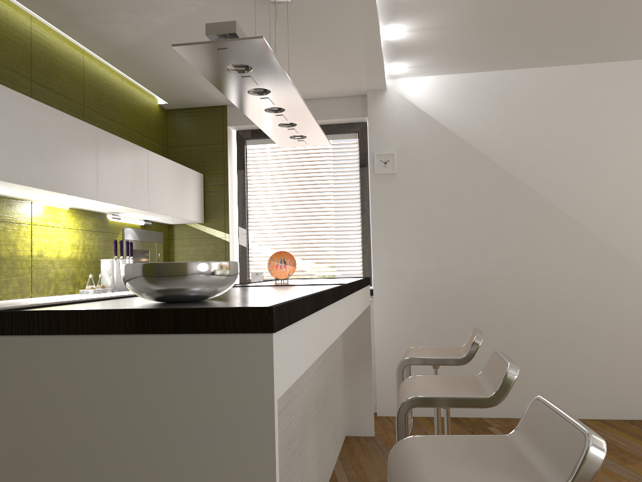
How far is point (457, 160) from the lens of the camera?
4.49 meters

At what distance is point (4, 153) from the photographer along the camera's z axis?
248cm

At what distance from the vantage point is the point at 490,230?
4.43m

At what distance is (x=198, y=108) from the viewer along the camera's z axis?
4965mm

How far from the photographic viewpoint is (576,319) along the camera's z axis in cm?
430

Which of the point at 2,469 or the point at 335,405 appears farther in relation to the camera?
the point at 335,405

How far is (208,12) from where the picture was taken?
314cm

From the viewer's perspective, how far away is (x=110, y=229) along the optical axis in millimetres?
3973

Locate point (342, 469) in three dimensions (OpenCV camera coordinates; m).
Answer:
(0.13, 1.37, 3.33)

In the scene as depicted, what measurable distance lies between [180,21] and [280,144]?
35.9 inches

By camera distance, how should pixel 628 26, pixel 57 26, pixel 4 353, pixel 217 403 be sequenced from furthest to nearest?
pixel 628 26 → pixel 57 26 → pixel 4 353 → pixel 217 403

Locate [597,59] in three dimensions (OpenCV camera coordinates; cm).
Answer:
(213, -139, 429)

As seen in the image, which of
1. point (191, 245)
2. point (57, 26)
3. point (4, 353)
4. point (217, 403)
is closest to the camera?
point (217, 403)

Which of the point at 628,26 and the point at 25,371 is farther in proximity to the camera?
the point at 628,26

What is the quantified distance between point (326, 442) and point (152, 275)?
2.07 metres

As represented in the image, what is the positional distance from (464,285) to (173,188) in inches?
94.7

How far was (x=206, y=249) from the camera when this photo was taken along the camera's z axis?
4897 millimetres

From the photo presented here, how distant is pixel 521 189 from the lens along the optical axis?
4401 mm

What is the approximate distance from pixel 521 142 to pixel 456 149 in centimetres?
51

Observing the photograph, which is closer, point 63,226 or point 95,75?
point 63,226

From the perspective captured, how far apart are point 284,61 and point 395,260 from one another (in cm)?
177

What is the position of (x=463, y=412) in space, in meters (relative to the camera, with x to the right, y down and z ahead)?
(1.13, 1.36, 4.40)

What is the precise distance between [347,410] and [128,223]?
84.0 inches
